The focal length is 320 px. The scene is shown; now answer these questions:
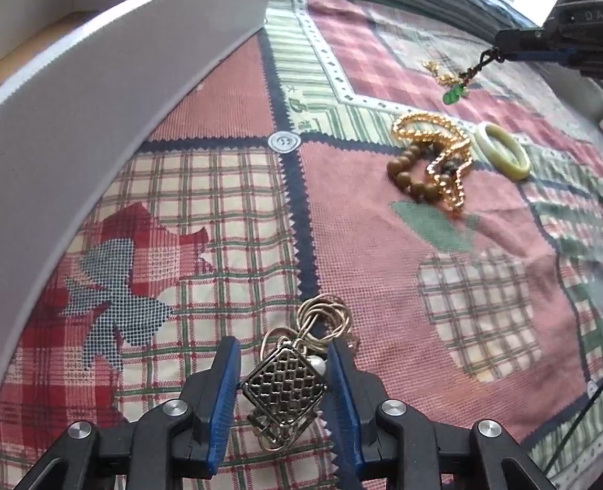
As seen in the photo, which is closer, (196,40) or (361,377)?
(361,377)

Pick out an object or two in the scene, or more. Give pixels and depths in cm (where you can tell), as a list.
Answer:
- jade bangle (501, 149)
- gold chain (442, 147)
- bed (231, 209): 18.3 cm
- white box (74, 137): 12.3 cm

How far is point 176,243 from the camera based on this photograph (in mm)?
166

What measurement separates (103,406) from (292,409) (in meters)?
0.089

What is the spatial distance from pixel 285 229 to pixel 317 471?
128 millimetres

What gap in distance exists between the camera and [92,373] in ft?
0.397

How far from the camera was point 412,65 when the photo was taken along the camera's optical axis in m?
0.361

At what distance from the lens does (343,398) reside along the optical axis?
82 mm

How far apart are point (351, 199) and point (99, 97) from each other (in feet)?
0.533

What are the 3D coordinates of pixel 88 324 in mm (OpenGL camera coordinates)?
(-104, -38, -131)

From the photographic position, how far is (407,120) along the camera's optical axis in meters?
0.276

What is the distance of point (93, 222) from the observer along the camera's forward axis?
6.27 inches

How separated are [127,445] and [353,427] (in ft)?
0.188

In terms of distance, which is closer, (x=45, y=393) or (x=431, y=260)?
(x=45, y=393)

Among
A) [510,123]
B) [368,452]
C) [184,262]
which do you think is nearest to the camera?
[368,452]

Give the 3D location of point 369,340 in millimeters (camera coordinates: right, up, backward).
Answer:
(36, -49, -162)

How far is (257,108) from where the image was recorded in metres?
0.236

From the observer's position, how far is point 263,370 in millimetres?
114
